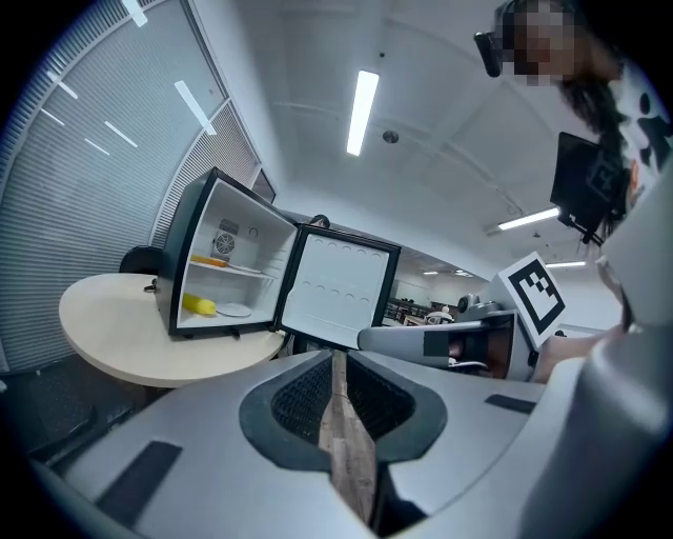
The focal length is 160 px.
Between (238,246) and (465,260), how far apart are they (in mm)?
4251

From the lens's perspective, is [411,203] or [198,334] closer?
[198,334]

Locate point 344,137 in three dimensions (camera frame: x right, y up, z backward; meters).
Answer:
(0.111, 2.390, -2.356)

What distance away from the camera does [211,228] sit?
19.92 inches

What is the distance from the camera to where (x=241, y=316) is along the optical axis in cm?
51.3

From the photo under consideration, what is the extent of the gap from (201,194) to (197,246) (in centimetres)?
26.4

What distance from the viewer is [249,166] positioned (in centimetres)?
174.5

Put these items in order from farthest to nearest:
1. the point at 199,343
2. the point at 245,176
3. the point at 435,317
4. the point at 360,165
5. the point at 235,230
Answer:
the point at 360,165 → the point at 435,317 → the point at 245,176 → the point at 235,230 → the point at 199,343

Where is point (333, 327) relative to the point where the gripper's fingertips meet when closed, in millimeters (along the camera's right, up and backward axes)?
(-24, -162, -465)

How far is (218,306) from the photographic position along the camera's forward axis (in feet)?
1.64

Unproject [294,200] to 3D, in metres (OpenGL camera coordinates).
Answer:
(-0.874, 1.421, -3.005)

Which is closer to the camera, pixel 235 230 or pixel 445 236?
pixel 235 230

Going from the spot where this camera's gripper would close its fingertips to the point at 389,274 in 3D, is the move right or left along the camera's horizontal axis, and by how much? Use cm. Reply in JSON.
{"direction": "right", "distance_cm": 18.4}

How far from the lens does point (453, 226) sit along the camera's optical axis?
306.0cm

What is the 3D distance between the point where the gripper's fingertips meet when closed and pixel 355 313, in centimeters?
48.5

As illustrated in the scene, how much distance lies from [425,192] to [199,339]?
13.174ft

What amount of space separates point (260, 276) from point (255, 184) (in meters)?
2.32

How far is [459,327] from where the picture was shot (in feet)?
0.30

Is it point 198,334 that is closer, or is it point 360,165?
point 198,334

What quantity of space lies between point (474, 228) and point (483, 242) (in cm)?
43.7

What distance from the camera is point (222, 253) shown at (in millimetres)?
559

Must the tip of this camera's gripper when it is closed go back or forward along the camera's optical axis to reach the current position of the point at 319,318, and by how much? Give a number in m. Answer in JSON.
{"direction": "forward", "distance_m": 0.478}

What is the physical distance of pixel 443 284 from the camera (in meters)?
3.88

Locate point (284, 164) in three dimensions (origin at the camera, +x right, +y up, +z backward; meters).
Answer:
(-1.013, 2.000, -2.592)

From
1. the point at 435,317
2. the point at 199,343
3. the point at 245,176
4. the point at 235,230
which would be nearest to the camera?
the point at 199,343

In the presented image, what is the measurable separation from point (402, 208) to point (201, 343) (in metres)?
3.51

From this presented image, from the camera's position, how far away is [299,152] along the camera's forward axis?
113.13 inches
